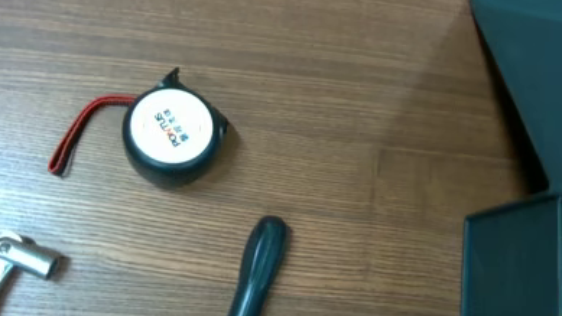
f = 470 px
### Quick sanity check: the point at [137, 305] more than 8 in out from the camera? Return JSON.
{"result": true}

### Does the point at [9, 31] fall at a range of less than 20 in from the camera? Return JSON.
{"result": true}

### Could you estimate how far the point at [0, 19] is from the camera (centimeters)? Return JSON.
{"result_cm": 30}

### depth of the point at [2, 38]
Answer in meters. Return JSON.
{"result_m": 0.29}

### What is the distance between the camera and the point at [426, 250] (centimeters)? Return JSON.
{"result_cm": 30}

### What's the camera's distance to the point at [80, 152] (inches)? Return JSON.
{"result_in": 11}

